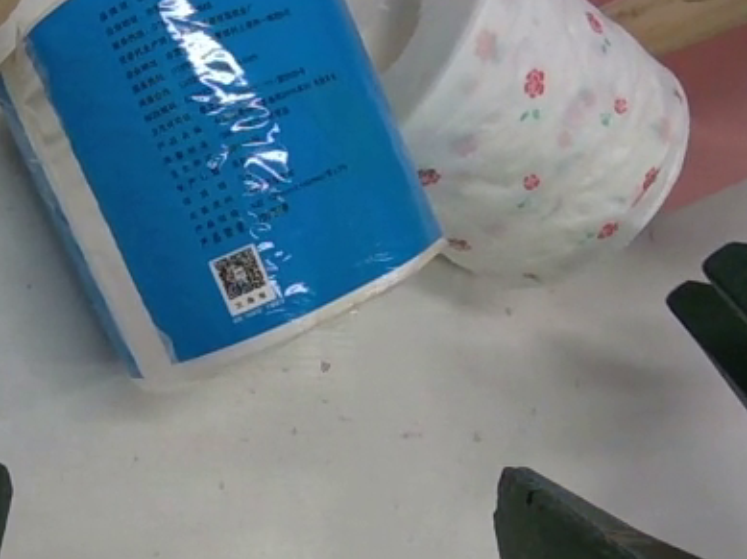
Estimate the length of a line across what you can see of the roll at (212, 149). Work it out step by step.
Physical span ≈ 10.1 cm
Endpoints: (54, 220), (375, 78)
Span in pixels = sqrt((375 - 54)^2 + (220 - 78)^2) = 351 px
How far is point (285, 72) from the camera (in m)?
0.218
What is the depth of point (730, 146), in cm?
49.2
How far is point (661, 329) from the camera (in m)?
0.489
